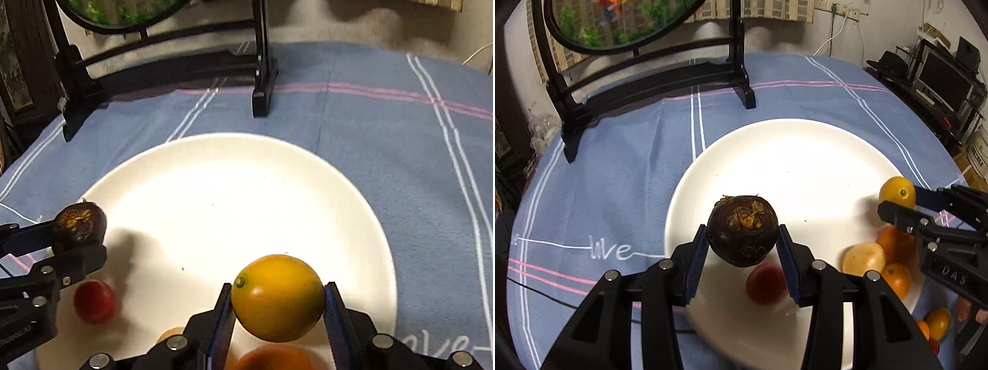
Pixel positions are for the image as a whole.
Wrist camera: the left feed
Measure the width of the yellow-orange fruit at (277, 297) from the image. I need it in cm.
3.7 cm

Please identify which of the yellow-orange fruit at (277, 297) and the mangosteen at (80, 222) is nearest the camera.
the yellow-orange fruit

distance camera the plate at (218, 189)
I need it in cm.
21.6 cm

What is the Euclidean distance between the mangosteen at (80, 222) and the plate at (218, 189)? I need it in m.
0.112 m

